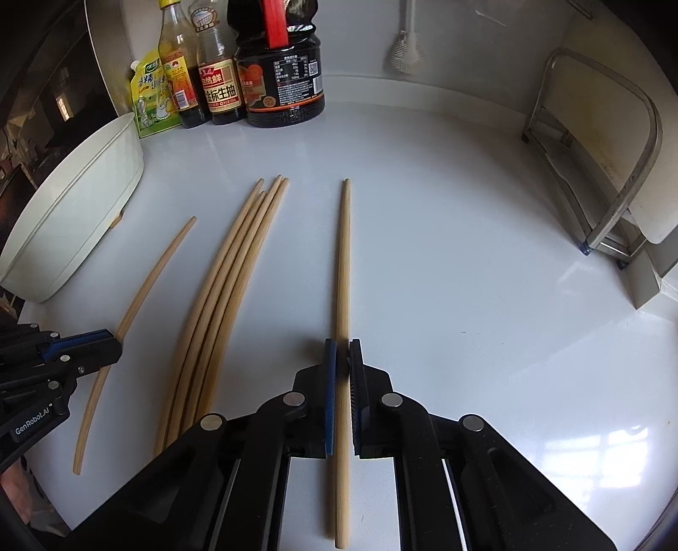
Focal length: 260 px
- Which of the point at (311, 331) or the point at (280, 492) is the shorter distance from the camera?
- Going with the point at (280, 492).
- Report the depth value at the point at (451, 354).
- 127 mm or so.
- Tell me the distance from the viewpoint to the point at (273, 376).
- Approximately 125 mm.
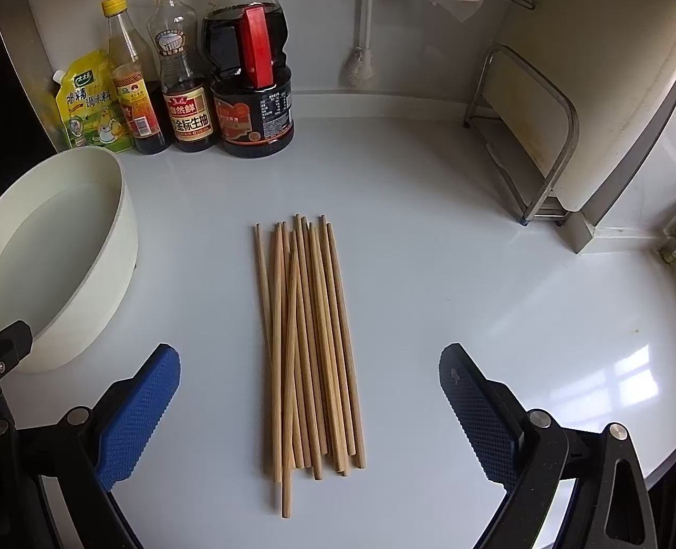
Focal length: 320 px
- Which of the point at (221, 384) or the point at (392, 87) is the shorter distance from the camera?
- Going with the point at (221, 384).
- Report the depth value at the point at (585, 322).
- 300 mm or so.
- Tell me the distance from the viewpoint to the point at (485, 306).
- Approximately 304 mm.
